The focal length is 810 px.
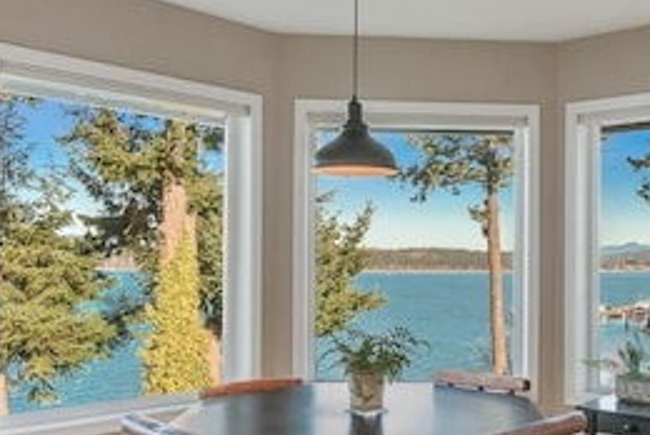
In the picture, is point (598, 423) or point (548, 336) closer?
point (598, 423)

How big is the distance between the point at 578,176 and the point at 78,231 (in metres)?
2.59

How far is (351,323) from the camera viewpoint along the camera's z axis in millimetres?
4667

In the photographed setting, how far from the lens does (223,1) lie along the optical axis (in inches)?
161

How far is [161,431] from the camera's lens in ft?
7.72

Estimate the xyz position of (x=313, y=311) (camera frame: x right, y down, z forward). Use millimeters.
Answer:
(-41, 520, 4558)

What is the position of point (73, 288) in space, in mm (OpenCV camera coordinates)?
(-1135, 338, 4054)

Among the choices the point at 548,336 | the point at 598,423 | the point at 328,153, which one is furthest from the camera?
the point at 548,336

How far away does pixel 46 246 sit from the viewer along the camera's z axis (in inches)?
157

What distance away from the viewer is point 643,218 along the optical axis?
4279 millimetres

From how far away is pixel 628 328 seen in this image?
14.2ft

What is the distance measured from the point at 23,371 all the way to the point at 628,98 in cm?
324

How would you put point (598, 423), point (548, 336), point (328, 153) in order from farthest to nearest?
1. point (548, 336)
2. point (598, 423)
3. point (328, 153)

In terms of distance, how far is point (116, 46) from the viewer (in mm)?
4042

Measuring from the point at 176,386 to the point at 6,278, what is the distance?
3.20ft

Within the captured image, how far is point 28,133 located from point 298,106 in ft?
4.39

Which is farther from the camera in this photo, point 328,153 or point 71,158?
point 71,158

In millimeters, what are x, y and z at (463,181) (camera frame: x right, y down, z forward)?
(817, -211, 4671)

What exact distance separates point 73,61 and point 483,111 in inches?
82.0

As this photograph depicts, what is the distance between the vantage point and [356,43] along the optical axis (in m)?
4.22

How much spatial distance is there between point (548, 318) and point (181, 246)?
6.68ft

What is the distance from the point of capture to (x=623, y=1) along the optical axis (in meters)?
3.77

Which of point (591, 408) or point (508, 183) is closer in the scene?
point (591, 408)
